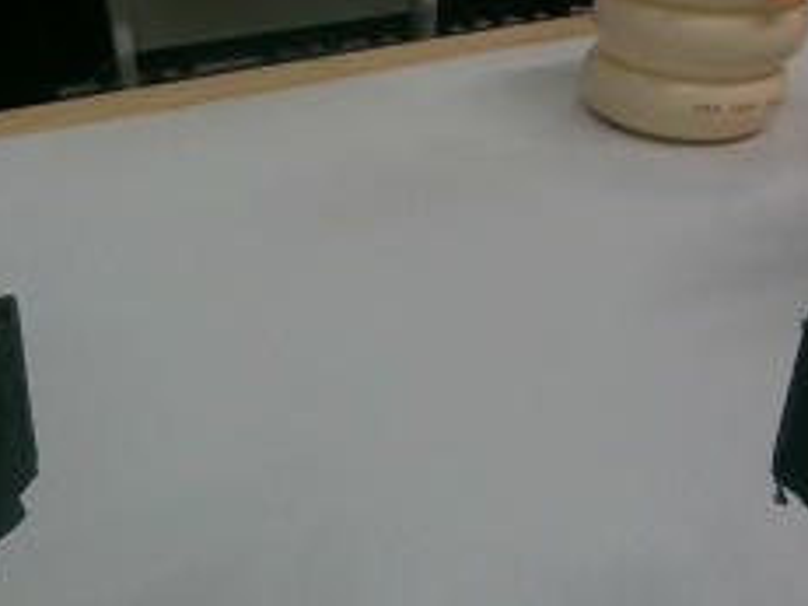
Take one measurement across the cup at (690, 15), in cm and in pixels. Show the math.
True size ≈ 9.8 cm
Edge pixels: (597, 0), (807, 35)
Apparent size = sqrt((807 - 597)^2 + (35 - 0)^2) = 213 px
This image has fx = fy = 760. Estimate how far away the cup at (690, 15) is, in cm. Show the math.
Depth = focal length * true size / apparent size = 760 * 9.8 / 213 = 35.0 cm
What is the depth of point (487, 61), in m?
0.49
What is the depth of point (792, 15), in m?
0.35
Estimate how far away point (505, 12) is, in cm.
246.5
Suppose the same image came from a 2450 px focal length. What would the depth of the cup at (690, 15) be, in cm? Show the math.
Depth = focal length * true size / apparent size = 2450 * 9.8 / 213 = 112.7 cm
